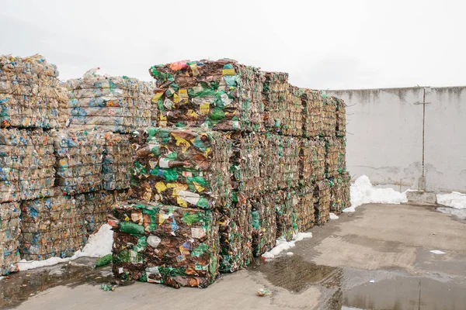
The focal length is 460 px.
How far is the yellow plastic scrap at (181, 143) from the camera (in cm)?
685.5
